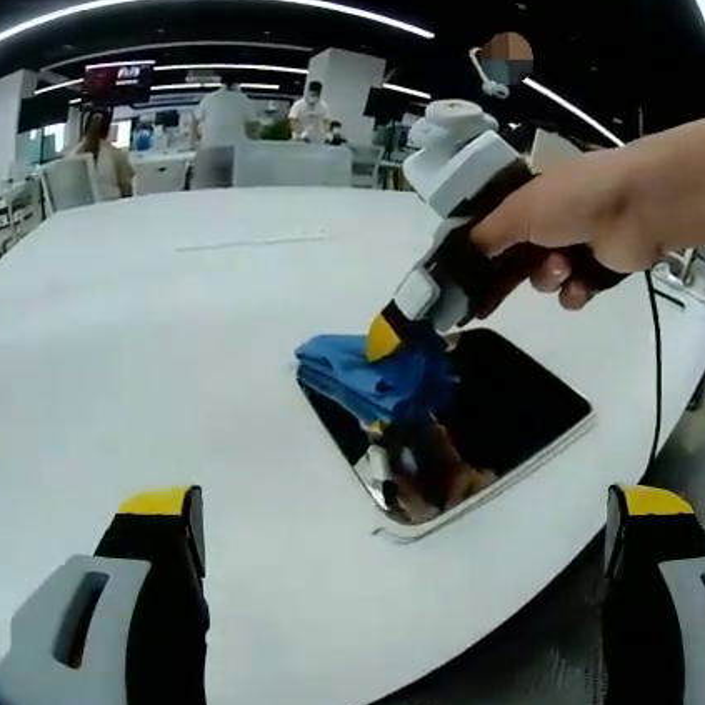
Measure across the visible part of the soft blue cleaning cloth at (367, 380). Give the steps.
Physical size ≈ 12.5 cm
Edges: (300, 380), (454, 380)
Apparent size = 454 − 300 = 154 px
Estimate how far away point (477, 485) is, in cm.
22.1
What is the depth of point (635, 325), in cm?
56.4
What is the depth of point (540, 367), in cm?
35.9
